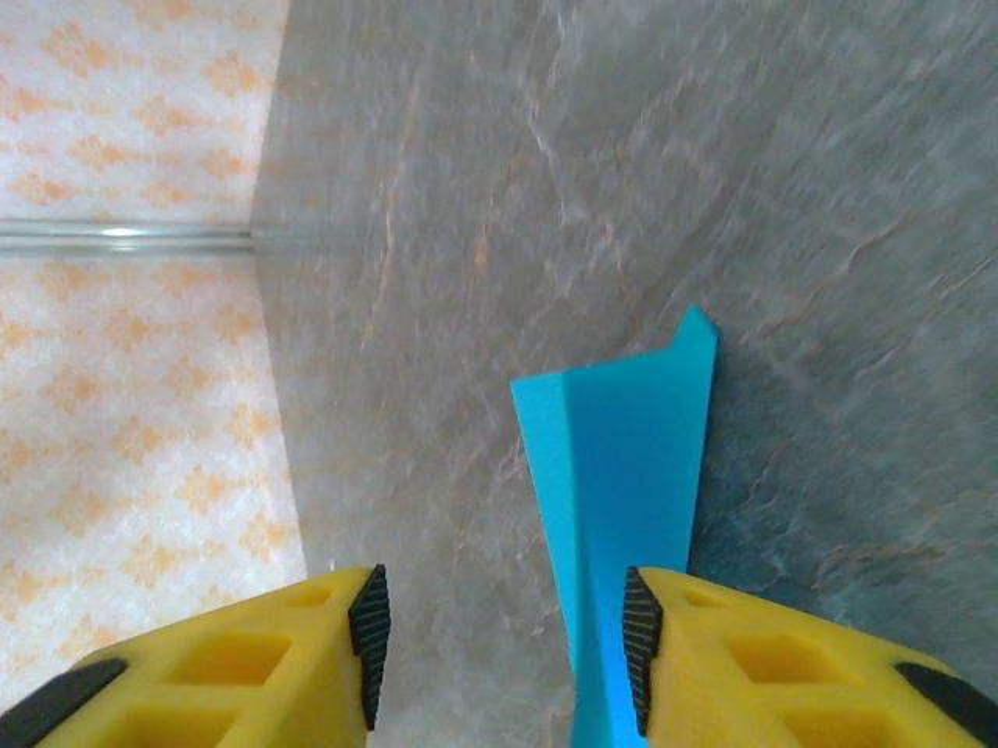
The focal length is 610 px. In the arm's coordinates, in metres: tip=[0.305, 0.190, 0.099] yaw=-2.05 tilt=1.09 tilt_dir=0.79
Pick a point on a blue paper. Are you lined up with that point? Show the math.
Blue paper: at (615, 429)
Going straight down, the gripper lands at: (844, 495)
Gap right in the picture: about -0.058 m
Gap up in the picture: about 0.003 m
Picture right, in the arm's axes = (cos(yaw), sin(yaw)) = (cos(-2.05), sin(-2.05)) = (-0.461, -0.887)
Picture up, in the arm's axes = (-sin(yaw), cos(yaw)) = (0.887, -0.461)
Move = gap right * picture right + gap up * picture up = -0.058 * (-0.461, -0.887) + 0.003 * (0.887, -0.461) = (0.029, 0.050) m
New position = tip + move = (0.305, 0.190) + (0.029, 0.050) = (0.334, 0.240) m
Length of the move = sqrt(0.029^2 + 0.050^2) = 0.058 m
Lined up (within 0.02 m)? 0.058 >= 0.02, so no
